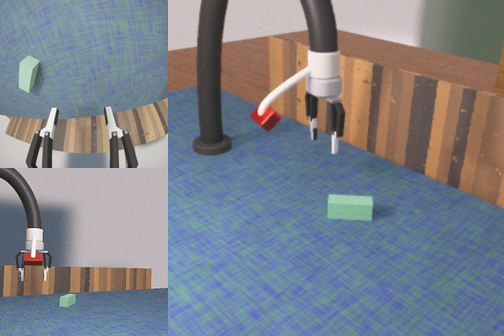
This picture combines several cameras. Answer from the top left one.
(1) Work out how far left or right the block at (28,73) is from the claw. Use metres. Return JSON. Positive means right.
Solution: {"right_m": -0.108}
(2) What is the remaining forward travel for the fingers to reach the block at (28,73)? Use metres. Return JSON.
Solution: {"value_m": 0.057}
